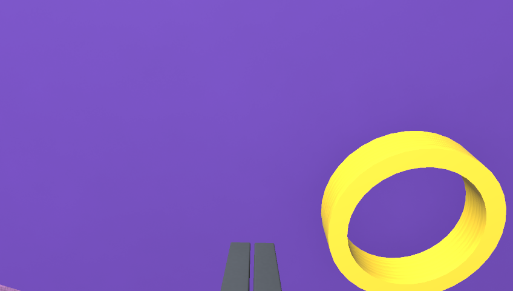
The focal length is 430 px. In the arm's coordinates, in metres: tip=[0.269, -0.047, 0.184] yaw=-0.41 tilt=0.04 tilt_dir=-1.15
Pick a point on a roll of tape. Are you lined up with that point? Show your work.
Roll of tape: pixel (441, 257)
Spot straight below the gripper: (248, 113)
Error right in the picture ≈ 0.118 m
Error up in the picture ≈ -0.086 m
Picture right, in the arm's axes = (cos(yaw), sin(yaw)) = (cos(-0.41), sin(-0.41)) = (0.917, -0.399)
Picture up, in the arm's axes = (-sin(yaw), cos(yaw)) = (0.399, 0.917)
Move = error right × picture right + error up × picture up = 0.118 × (0.917, -0.399) + (-0.086) × (0.399, 0.917) = (0.074, -0.126) m
New position = tip + move = (0.269, -0.047) + (0.074, -0.126) = (0.343, -0.173) m
Length of the move = √(0.074² + (-0.126)²) = 0.146 m
Lined up (within 0.02 m)? 0.146 ≥ 0.02, so no
